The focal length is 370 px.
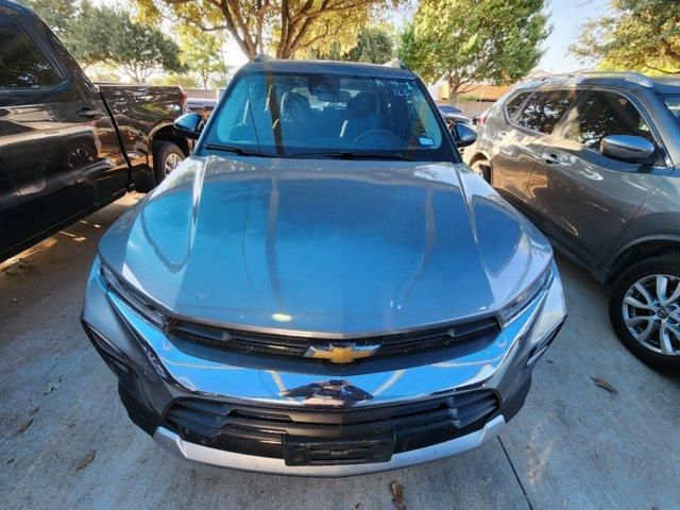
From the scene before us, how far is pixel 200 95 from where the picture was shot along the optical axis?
1166 inches

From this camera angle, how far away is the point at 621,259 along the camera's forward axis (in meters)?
2.73

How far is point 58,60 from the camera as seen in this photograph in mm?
2961

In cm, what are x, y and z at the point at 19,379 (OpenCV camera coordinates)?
(-191, 75, 221)

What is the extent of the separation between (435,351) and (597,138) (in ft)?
9.65

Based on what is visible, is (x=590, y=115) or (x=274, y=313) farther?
(x=590, y=115)

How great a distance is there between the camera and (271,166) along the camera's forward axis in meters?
1.98

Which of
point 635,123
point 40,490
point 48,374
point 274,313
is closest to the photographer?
point 274,313

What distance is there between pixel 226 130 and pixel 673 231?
2.89m

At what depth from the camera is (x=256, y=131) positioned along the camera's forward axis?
2.29m

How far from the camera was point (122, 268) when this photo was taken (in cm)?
133

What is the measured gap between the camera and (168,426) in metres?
1.29

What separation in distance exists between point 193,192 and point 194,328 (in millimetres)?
788

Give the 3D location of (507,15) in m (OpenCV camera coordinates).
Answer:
(9.92, -14.21, 21.88)

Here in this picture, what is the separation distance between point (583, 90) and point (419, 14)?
14.1 metres

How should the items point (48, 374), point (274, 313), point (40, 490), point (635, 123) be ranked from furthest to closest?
point (635, 123) > point (48, 374) > point (40, 490) > point (274, 313)

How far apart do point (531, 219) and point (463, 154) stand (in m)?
2.26

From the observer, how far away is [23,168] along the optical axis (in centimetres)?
244

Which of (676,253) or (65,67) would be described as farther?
(65,67)

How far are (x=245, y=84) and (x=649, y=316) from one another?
3176mm

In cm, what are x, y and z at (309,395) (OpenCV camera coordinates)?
(-9, 44, 114)

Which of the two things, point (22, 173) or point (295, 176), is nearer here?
point (295, 176)

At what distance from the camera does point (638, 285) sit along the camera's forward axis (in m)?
2.55
